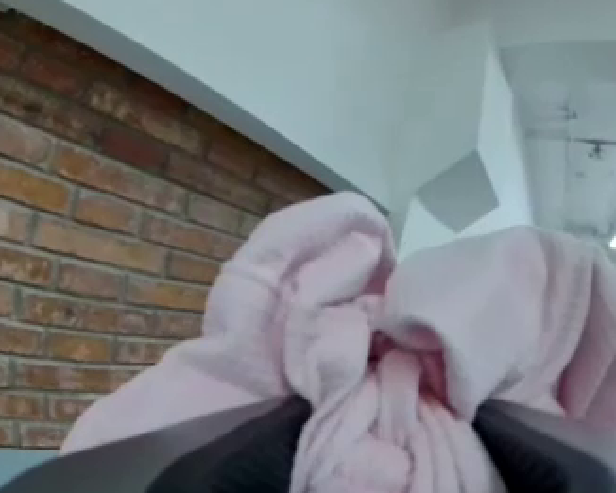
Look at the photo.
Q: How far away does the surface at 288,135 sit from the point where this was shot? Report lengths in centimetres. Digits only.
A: 52.4
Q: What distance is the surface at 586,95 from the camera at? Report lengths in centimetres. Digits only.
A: 144.5
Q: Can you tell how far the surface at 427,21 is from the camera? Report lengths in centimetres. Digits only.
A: 79.8
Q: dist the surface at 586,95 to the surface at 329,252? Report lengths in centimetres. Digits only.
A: 283.0
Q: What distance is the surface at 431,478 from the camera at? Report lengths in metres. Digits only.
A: 0.069
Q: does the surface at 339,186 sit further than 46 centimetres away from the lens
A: Yes
